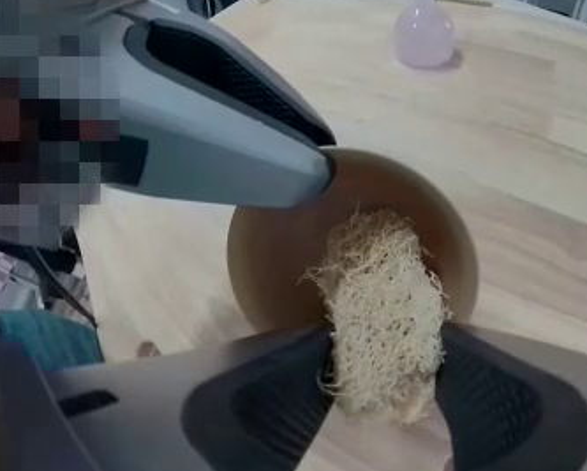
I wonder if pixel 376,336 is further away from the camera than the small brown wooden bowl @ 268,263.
No.
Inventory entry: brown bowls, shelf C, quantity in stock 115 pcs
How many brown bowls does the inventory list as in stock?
115 pcs
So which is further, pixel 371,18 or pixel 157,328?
Pixel 371,18.
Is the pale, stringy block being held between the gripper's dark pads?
Yes, it is.
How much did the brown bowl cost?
I can't tell the bowl's price from this photo.
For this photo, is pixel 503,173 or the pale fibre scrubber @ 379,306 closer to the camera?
The pale fibre scrubber @ 379,306.
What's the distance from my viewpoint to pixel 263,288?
14.9 cm.
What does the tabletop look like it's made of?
Light-coloured wood
